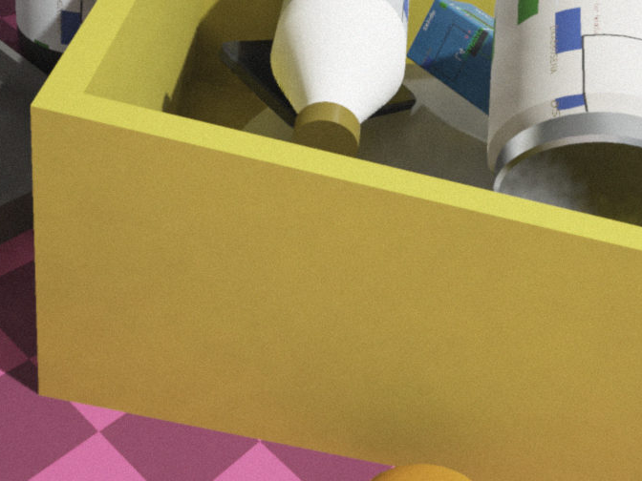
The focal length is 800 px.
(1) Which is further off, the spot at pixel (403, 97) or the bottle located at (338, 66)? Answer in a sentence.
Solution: Given the spot at pixel (403, 97) and the bottle located at (338, 66), the farther one from the lens is the spot at pixel (403, 97).
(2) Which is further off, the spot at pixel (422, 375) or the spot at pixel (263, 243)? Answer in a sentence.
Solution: Given the spot at pixel (422, 375) and the spot at pixel (263, 243), the farther one from the lens is the spot at pixel (422, 375).
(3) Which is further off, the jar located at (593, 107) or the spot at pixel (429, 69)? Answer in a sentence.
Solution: Given the jar located at (593, 107) and the spot at pixel (429, 69), the farther one from the lens is the spot at pixel (429, 69).
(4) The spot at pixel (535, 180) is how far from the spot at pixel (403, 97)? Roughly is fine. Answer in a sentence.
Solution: The distance separating the spot at pixel (403, 97) and the spot at pixel (535, 180) is roughly 18 cm.
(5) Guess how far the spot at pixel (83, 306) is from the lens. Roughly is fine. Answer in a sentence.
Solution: Measured from the camera, the spot at pixel (83, 306) is 34 cm away.
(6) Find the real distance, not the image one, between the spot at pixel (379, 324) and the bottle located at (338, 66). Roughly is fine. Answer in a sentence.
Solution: The Euclidean distance from the spot at pixel (379, 324) to the bottle located at (338, 66) measures 12 cm.
